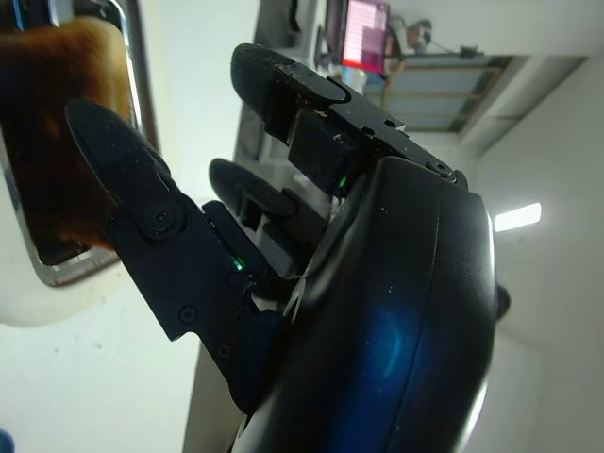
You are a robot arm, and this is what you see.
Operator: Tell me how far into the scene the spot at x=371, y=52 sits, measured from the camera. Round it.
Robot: 1.58 meters
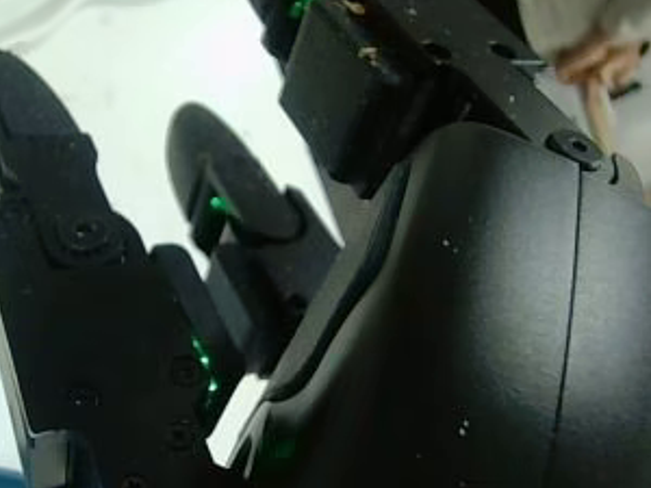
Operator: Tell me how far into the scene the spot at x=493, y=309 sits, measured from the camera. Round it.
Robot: 0.06 meters
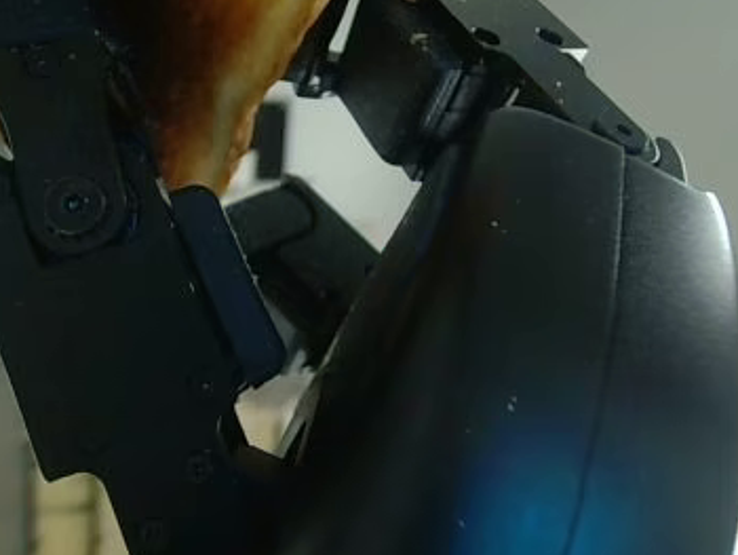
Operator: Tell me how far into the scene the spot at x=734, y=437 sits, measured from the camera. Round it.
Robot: 0.06 meters
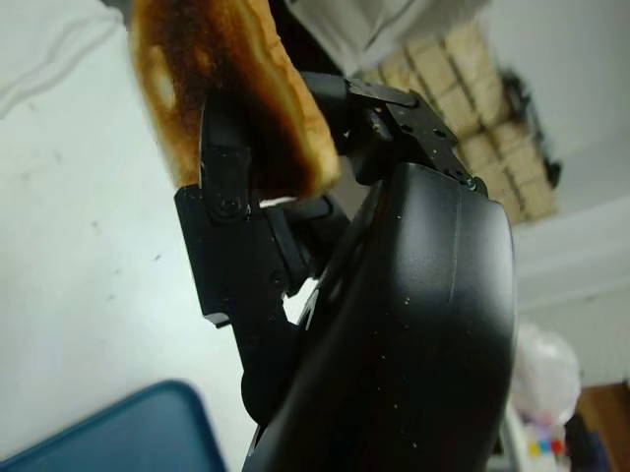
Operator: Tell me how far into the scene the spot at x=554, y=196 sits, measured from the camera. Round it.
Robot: 2.25 meters
